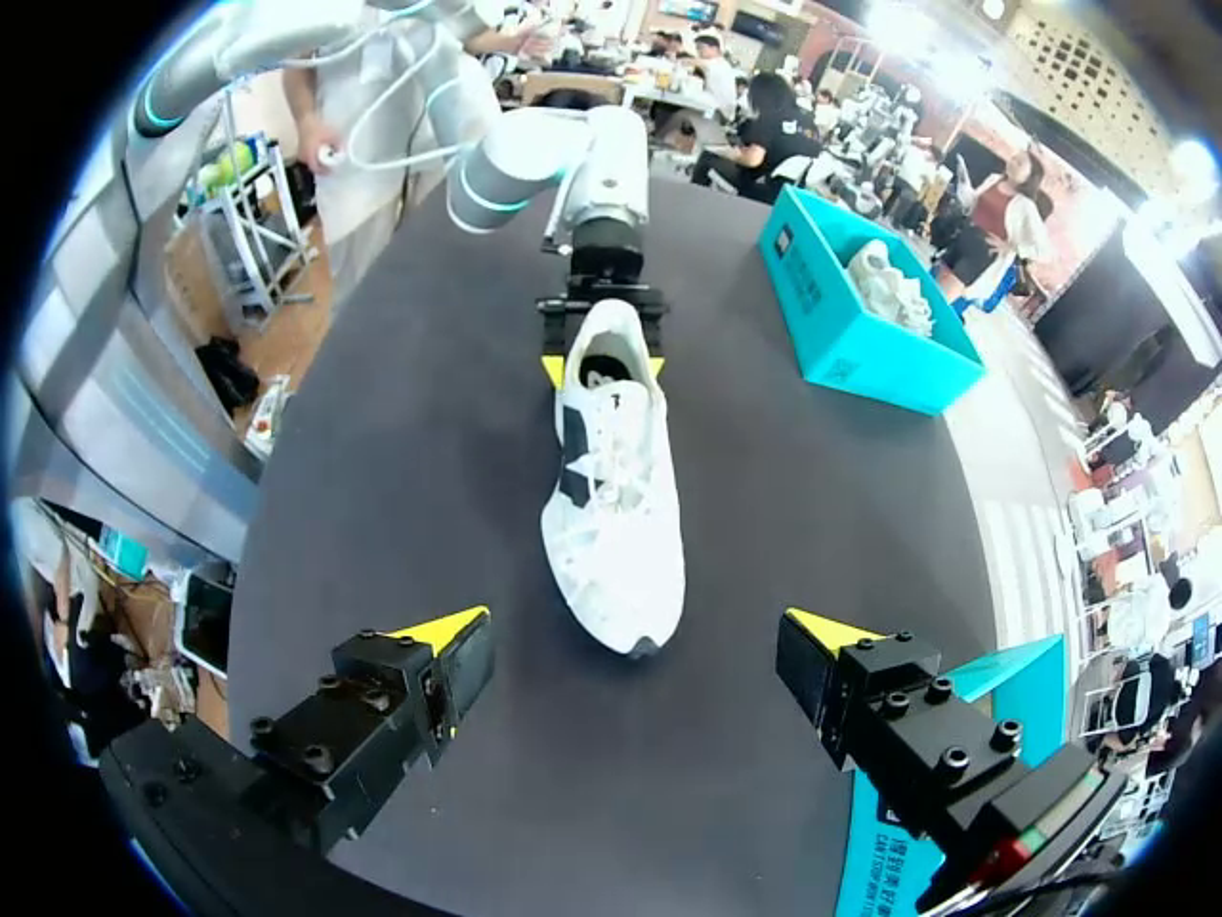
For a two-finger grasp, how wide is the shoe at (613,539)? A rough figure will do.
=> around 9 cm
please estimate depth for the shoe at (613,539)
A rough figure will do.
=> around 28 cm
